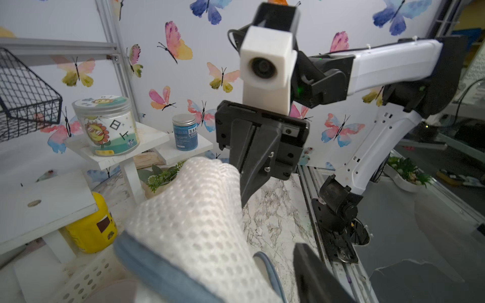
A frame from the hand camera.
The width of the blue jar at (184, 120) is 6.2 centimeters.
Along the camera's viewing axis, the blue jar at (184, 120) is 46.4 centimeters out.
